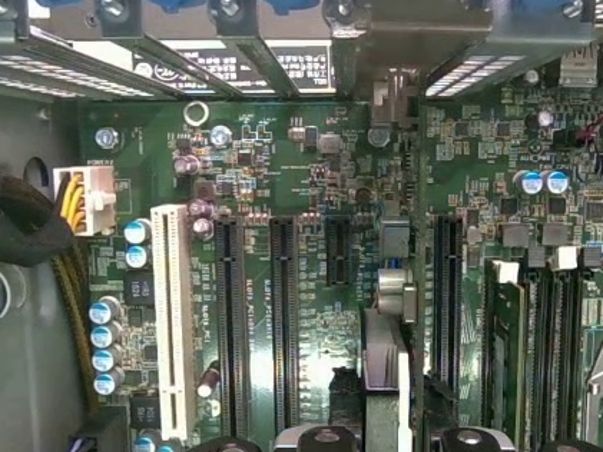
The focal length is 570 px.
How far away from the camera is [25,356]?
0.19 meters

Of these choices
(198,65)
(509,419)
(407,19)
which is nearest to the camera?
(407,19)

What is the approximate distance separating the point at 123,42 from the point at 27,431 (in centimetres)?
14.5

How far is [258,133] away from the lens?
21.1cm

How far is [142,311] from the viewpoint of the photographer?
22.1cm

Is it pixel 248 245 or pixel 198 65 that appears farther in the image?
pixel 248 245

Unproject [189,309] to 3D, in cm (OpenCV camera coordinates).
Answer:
(-4.1, 3.1, 21.7)

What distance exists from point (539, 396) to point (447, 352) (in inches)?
1.65

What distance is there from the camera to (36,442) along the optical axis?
0.20 metres

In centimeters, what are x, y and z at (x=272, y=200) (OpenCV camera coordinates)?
(-1.0, -0.9, 21.3)

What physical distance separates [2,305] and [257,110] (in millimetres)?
104

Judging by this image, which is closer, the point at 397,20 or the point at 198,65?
the point at 397,20

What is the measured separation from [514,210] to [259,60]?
122 mm

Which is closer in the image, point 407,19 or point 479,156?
point 407,19

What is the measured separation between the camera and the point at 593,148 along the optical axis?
0.657ft

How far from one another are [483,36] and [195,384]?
171 mm

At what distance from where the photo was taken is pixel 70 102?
8.26 inches

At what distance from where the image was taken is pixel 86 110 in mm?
213

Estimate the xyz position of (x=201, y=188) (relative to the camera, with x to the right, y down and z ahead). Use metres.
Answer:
(-0.037, -0.014, 0.214)

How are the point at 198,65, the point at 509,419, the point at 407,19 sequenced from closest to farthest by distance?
1. the point at 407,19
2. the point at 198,65
3. the point at 509,419

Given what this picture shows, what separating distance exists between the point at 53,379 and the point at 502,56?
0.18 metres

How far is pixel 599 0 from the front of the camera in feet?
0.46

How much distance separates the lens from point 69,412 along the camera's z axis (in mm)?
219
